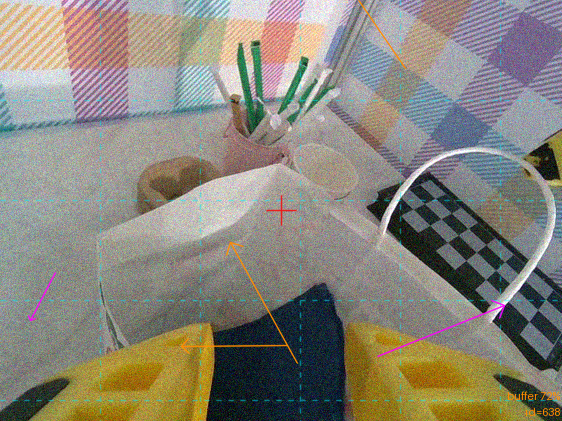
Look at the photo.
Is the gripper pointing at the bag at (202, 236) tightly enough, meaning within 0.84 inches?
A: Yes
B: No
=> B
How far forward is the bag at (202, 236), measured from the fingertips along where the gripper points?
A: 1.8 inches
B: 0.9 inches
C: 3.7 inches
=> C
